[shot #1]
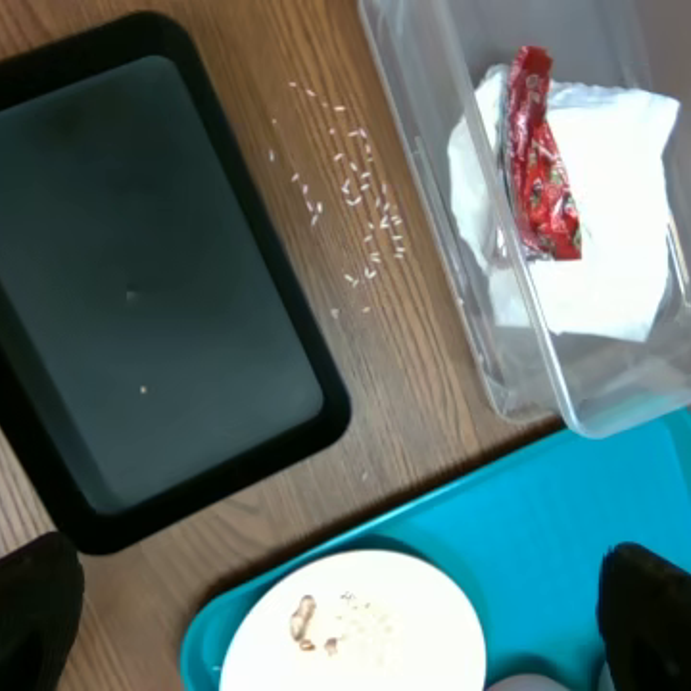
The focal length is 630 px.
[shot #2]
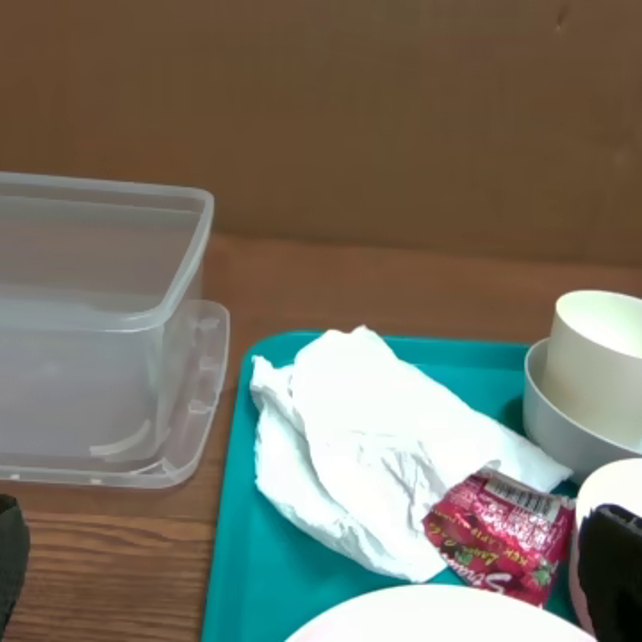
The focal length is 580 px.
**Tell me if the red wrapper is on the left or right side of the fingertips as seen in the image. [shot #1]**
Right

